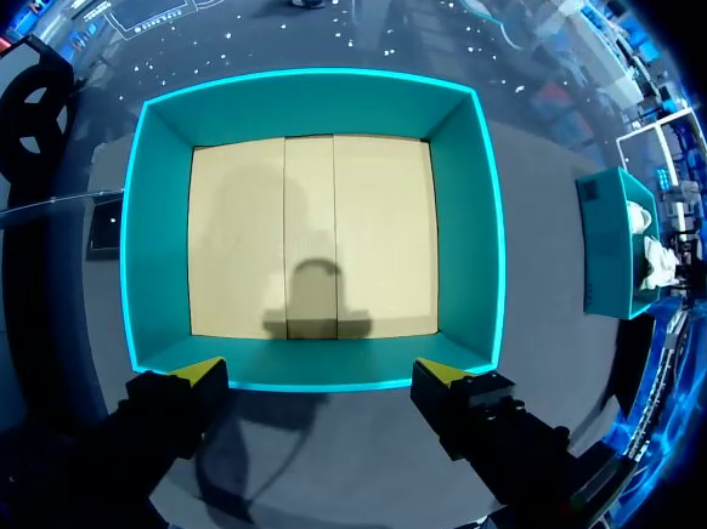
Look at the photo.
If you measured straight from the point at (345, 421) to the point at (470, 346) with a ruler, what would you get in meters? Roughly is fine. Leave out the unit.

0.22

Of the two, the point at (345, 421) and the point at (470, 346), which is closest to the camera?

point at (470, 346)

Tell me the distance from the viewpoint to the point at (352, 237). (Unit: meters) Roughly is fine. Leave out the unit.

0.34

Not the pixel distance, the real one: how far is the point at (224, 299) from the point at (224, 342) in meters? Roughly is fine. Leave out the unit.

0.06

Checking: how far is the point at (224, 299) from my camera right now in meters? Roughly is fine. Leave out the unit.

0.31

